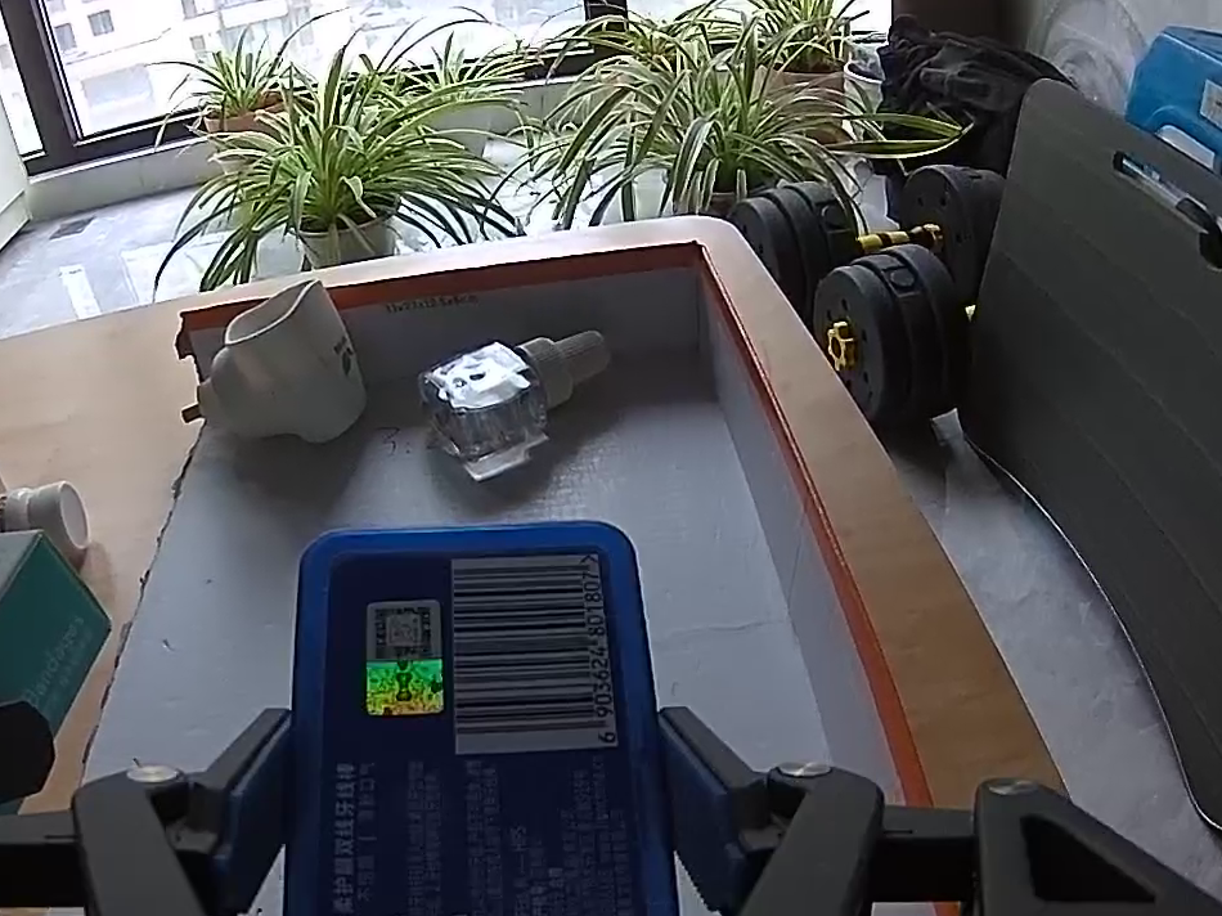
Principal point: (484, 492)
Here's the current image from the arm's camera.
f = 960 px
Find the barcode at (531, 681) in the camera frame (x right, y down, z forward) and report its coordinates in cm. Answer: (0.8, 2.5, 13.3)
